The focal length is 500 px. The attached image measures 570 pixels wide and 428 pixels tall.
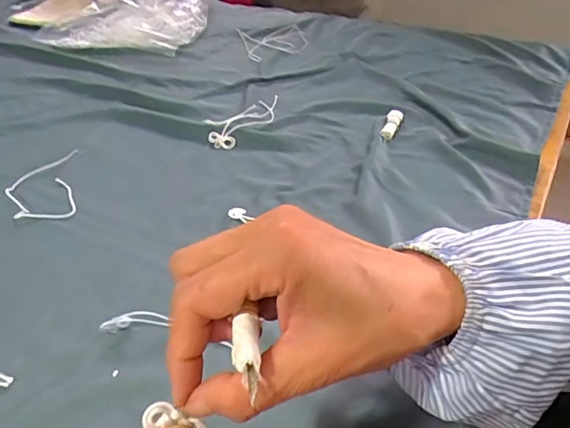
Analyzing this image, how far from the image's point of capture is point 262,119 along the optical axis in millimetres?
707

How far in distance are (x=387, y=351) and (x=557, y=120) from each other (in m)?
0.59

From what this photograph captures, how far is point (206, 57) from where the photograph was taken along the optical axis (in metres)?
0.88

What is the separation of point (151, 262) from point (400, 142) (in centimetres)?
34.4

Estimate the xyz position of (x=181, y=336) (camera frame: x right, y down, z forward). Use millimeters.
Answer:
(-43, 51, 207)

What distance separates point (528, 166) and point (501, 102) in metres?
0.20

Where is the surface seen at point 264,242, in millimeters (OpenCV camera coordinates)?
(-9, 12, 206)

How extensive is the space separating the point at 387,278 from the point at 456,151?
421 mm

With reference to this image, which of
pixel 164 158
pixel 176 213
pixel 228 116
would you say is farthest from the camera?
pixel 228 116

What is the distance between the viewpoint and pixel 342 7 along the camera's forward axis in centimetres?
191.2

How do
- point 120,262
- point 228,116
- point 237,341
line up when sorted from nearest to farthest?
point 237,341 → point 120,262 → point 228,116

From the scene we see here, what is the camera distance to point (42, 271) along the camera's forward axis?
1.555ft

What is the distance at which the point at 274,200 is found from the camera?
1.793ft

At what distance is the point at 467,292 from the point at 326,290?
70 mm

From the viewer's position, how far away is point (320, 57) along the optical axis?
0.89 metres

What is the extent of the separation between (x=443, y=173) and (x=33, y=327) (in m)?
0.44

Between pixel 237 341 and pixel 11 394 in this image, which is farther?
pixel 11 394

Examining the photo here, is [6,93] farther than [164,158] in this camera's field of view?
Yes

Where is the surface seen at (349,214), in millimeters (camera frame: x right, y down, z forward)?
(66, 0, 511)

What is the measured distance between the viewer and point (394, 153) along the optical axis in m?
0.61

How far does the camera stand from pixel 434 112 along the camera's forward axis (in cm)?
69.6

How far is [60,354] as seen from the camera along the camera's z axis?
0.39 metres
